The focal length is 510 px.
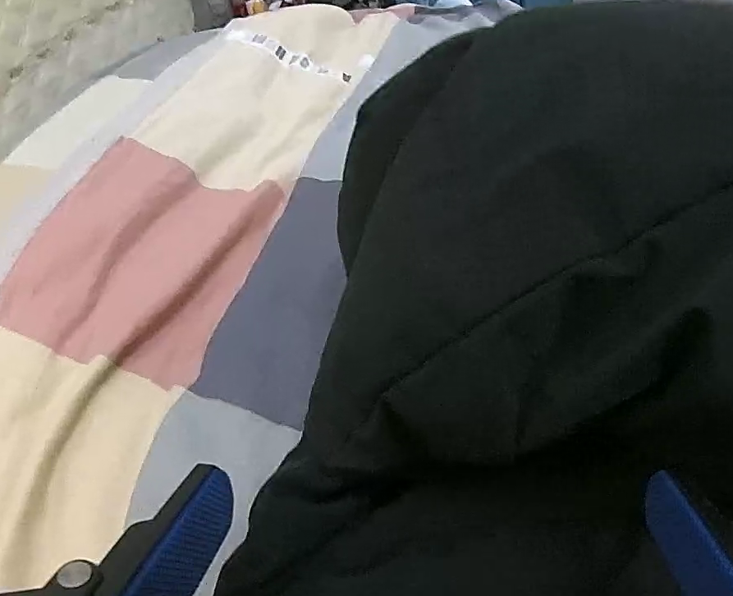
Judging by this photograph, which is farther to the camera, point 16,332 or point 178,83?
point 178,83

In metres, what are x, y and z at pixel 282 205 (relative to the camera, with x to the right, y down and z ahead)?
(-0.058, -0.063, 0.341)

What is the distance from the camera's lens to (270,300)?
27.6 cm

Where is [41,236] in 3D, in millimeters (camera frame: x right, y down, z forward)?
(-225, -45, 294)

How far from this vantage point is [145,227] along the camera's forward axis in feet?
1.085

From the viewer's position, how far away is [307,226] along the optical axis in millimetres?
317

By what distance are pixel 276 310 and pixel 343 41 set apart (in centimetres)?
42.7

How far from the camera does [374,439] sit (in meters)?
0.136

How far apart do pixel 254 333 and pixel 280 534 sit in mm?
126

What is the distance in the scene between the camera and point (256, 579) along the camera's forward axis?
0.147 m

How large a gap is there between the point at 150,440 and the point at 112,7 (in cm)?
72.4

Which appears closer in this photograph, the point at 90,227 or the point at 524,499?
the point at 524,499

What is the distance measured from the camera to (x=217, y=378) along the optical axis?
0.791 ft

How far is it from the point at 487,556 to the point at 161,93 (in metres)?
0.444

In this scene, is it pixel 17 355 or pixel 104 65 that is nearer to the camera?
pixel 17 355

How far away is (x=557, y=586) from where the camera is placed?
0.383 ft

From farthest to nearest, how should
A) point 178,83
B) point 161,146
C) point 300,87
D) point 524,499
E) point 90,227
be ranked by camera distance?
point 300,87 > point 178,83 > point 161,146 > point 90,227 > point 524,499

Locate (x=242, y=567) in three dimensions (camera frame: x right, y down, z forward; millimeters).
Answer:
(-44, 89, 149)

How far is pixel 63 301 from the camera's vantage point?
0.274 meters

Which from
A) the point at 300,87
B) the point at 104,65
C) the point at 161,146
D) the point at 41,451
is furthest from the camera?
the point at 104,65

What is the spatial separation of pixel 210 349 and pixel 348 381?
142 mm

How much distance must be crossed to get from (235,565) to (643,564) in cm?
12.9

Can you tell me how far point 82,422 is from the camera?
0.750 ft
